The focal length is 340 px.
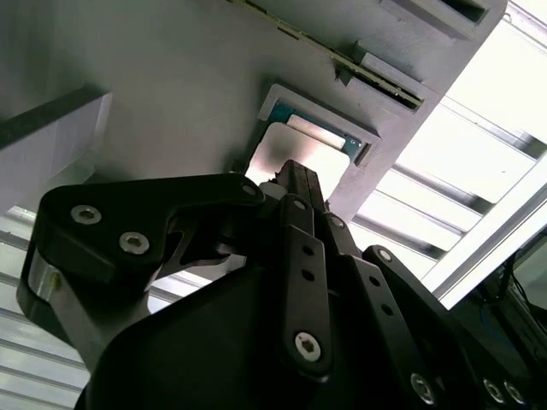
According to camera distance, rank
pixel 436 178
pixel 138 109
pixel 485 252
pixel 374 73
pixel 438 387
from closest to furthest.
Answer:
pixel 438 387 → pixel 374 73 → pixel 138 109 → pixel 436 178 → pixel 485 252

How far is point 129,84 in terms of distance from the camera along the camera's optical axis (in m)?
0.16

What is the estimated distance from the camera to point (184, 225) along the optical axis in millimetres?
95

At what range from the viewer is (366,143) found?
0.527 feet

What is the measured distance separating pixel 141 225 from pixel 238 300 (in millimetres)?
28

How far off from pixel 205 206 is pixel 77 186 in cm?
3.3

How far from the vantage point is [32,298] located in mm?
78

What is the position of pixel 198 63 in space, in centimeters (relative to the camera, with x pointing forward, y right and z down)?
(15.5, -3.4, -6.4)

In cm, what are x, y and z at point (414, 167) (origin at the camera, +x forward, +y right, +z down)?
(18.5, 7.8, -1.9)

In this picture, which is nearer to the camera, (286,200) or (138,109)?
(286,200)

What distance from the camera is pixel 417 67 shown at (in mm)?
151

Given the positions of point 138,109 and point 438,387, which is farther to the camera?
point 138,109

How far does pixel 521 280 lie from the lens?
3.694ft

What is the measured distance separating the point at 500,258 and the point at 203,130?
199mm

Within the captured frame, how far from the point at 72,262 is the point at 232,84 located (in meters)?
0.12

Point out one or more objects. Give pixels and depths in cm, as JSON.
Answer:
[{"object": "cpu", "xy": [324, 157], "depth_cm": 16.0}, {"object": "tray", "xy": [172, 85], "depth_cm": 16.0}]

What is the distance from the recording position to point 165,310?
0.07 m

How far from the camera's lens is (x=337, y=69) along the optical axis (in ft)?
0.50
